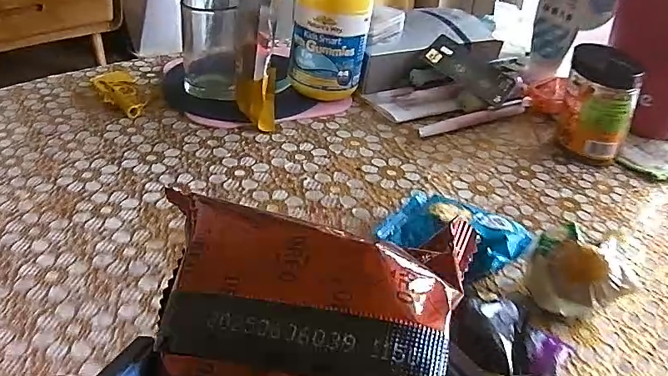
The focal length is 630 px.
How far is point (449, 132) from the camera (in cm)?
49.6
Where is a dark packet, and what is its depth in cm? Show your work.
Location: (305, 343)
Opposite edges: (157, 345), (444, 375)
Apparent span = sqrt((444 - 157)^2 + (375 - 345)^2) = 289 px
Real span ≈ 5.6 cm
Depth = focal length * real span / apparent span = 630 * 5.6 / 289 = 12.2 cm
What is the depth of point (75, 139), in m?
0.449
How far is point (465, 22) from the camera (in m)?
0.582
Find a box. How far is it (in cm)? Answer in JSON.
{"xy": [388, 64], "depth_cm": 52.5}
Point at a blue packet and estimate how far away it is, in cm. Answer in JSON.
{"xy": [495, 241], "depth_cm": 32.7}
